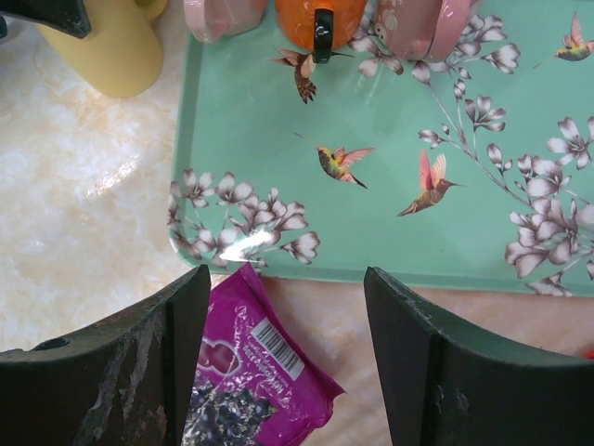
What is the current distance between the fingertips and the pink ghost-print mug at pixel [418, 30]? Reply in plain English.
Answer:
Straight-line range from the fingertips to the pink ghost-print mug at pixel [418, 30]: 26.2 centimeters.
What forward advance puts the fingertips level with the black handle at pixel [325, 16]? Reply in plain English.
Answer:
Along where the gripper points, the separation between its tips and the black handle at pixel [325, 16] is 22.1 centimeters.
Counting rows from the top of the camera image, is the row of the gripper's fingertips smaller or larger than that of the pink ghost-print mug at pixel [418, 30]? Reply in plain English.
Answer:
The row number is larger for the gripper's fingertips.
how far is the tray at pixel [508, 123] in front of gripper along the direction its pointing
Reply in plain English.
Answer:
The forward distance from the fingertips along the tool axis to the tray at pixel [508, 123] is 21.9 centimeters.
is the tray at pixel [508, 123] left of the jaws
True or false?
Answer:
false
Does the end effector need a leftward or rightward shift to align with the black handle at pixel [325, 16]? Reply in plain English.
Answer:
To bring the tool in line with the black handle at pixel [325, 16], nudge it right.
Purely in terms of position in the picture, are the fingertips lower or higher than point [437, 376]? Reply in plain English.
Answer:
The fingertips are higher in the picture.
